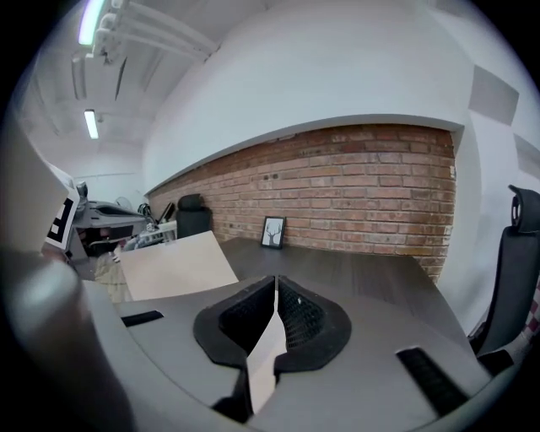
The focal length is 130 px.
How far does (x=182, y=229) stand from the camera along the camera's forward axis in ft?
3.89

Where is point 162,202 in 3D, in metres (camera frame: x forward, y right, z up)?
(2.057, -2.294, 0.268)

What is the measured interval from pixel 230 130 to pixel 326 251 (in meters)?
0.97

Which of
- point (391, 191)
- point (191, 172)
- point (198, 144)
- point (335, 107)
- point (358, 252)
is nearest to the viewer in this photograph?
point (335, 107)

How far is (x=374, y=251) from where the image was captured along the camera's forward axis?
56.7cm

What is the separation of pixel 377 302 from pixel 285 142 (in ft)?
2.86

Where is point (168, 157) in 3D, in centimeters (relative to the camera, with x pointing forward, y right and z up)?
(133.5, -146.7, 79.0)

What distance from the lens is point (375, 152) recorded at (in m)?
0.49

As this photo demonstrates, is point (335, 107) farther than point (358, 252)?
No

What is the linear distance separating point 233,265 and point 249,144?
2.391ft

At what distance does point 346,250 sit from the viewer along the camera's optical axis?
64.2cm

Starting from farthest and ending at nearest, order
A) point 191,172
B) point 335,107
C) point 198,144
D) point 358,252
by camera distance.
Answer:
1. point 191,172
2. point 198,144
3. point 358,252
4. point 335,107

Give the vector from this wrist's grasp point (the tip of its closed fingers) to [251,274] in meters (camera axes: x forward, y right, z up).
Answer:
(0.406, -0.101, -0.202)

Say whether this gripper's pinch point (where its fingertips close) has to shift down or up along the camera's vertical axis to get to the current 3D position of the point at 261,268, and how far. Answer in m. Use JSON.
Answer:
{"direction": "down", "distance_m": 0.194}

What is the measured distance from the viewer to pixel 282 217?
0.80 m

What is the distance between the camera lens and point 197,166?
1.11 meters

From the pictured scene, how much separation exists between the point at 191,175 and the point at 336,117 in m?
1.50

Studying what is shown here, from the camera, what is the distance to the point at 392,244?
51.4 centimetres

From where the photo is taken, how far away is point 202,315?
2.03 inches

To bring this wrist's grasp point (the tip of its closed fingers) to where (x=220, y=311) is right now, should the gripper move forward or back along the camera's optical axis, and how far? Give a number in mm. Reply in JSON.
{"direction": "back", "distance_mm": 50}

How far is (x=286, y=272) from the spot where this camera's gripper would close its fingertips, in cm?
45.6

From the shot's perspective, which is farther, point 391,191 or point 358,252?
point 358,252

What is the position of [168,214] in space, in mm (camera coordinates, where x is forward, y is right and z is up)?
(1544, -1587, 9)

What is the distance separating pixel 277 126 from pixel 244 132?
0.23 m

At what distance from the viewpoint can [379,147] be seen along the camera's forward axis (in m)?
0.48

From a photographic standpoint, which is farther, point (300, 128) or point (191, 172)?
point (191, 172)

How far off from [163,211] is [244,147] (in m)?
2.48
